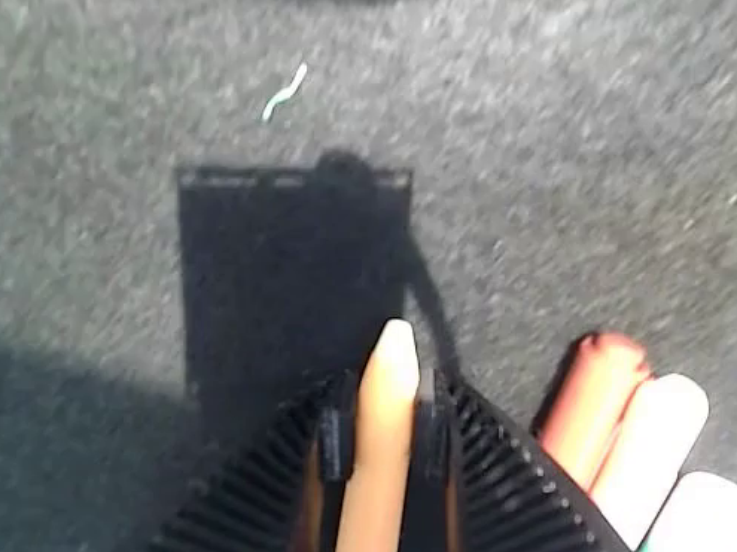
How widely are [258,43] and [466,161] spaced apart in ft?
0.13

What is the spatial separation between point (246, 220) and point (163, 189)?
0.049 feet

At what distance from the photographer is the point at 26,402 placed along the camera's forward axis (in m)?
0.13

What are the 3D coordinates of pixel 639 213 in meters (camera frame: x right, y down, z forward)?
(0.048, -0.011, 0.119)

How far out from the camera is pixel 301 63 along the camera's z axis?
0.12 m

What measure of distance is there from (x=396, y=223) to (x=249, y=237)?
27mm

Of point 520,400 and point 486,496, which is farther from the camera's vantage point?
point 520,400

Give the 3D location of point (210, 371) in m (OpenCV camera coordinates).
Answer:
(-0.030, 0.018, 0.129)

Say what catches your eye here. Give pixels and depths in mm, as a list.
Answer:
- orange pen (381, 448): 122 mm
- red pen (596, 395): 123 mm

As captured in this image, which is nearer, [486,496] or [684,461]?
[486,496]

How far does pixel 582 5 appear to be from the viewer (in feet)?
0.36

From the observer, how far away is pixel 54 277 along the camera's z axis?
122 mm

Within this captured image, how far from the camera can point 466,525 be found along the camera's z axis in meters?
0.09

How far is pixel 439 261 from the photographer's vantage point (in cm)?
12.4

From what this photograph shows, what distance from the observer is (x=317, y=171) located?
0.12m

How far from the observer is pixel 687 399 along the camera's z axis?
0.12m

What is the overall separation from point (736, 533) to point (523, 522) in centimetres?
6.5
